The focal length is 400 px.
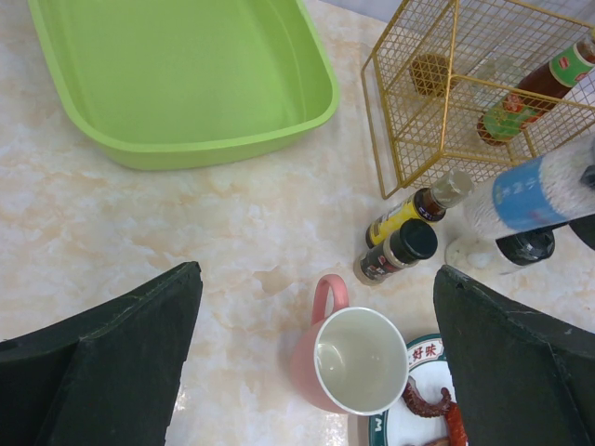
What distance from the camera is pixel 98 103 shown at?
434 mm

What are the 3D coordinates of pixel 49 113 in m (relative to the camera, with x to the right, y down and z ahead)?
(-0.253, -0.112, 0.417)

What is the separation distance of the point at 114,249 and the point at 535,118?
20.53 inches

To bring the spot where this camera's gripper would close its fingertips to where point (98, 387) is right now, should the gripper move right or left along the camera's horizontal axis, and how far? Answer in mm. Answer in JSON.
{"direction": "left", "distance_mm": 47}

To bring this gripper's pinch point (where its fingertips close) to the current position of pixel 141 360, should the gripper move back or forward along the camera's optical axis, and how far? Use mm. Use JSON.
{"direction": "back", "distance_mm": 47}

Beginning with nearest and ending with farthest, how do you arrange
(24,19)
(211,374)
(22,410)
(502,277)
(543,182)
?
(22,410)
(543,182)
(211,374)
(24,19)
(502,277)

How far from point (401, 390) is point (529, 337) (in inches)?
10.08

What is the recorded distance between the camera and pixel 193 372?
0.365 metres

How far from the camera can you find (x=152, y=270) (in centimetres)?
38.8

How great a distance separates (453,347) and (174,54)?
0.483 meters

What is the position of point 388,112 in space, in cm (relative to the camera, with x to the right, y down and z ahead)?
(12.5, -15.2, 55.0)

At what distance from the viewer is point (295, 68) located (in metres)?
0.504

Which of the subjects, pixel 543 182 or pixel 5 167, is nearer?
pixel 543 182

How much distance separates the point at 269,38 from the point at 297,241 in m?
0.281

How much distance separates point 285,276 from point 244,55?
0.297 meters

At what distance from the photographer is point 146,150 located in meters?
0.349

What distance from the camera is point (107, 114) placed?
432mm

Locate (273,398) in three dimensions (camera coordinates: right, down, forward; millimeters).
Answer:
(-22, 165, 377)

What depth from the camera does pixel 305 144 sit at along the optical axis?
19.86 inches

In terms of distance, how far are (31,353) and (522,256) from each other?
0.438m

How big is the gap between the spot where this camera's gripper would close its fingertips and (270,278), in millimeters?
277

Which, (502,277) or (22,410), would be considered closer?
(22,410)

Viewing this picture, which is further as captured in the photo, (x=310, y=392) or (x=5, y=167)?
(x=5, y=167)

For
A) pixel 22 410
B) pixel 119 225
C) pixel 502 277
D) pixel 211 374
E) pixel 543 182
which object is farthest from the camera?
pixel 502 277

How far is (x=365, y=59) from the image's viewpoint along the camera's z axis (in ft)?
1.980

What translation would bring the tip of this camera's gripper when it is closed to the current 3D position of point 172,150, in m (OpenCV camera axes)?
(-0.116, -0.084, 0.209)

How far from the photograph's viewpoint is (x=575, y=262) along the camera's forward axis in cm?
57.8
